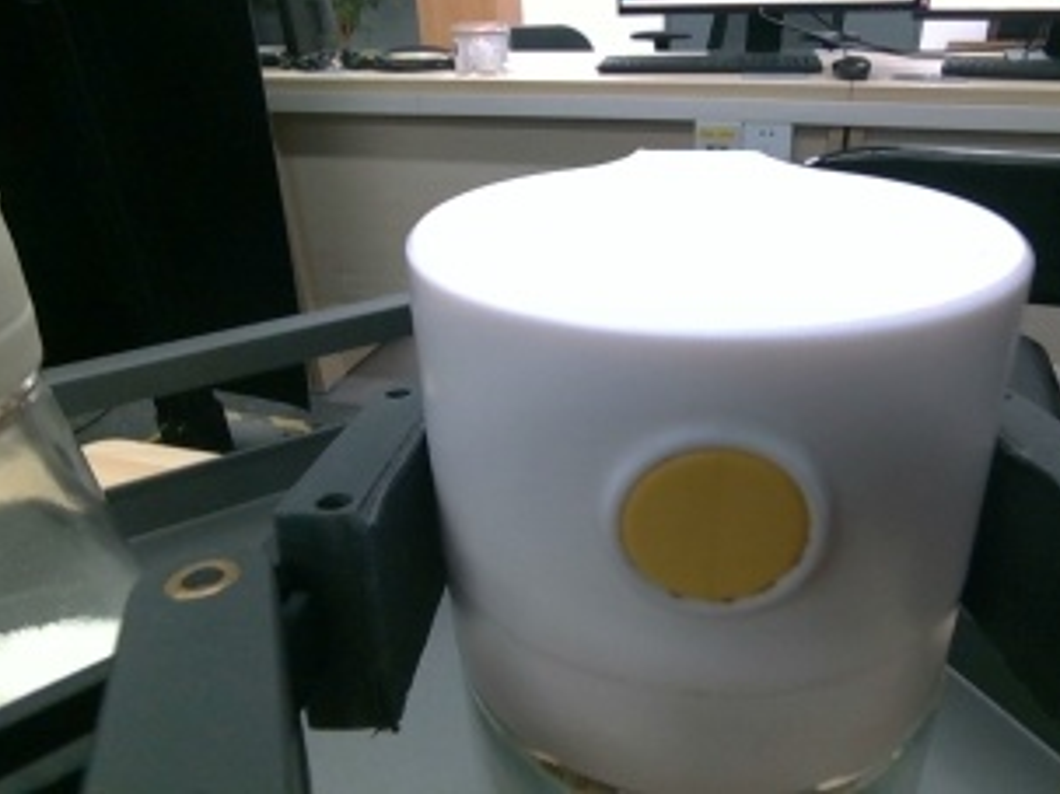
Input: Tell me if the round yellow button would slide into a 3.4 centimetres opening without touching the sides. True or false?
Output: true
